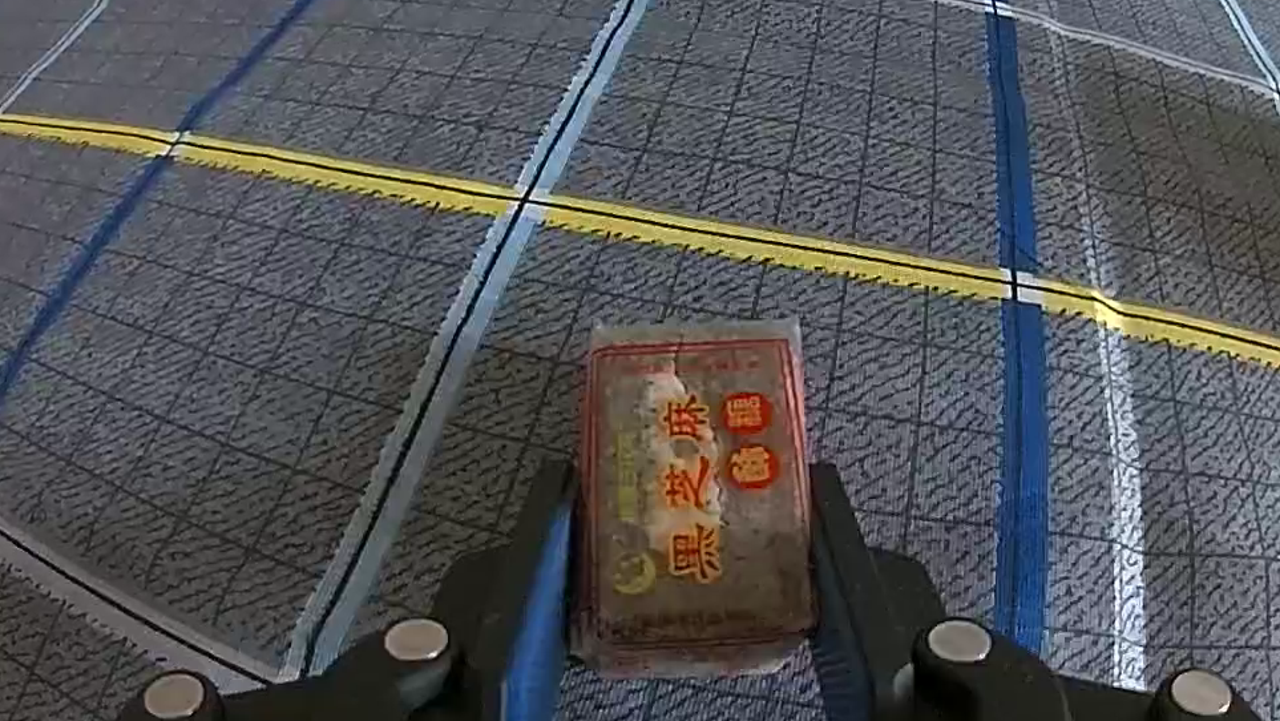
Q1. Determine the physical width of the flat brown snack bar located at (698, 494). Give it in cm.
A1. Approximately 3 centimetres.

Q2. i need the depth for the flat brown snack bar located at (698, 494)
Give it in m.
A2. It's 0.10 metres away.

